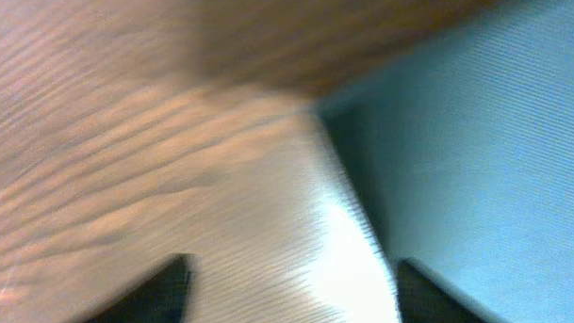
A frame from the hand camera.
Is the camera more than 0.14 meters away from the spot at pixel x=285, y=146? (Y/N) Y.
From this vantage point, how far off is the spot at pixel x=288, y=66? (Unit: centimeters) Maybe 17.0 centimeters.
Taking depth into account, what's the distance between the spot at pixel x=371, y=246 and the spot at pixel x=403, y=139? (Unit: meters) Somewhere around 0.069 meters.
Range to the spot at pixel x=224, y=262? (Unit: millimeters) It's roughly 205 millimeters from the lens.
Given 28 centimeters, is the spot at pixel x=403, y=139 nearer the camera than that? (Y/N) Y.
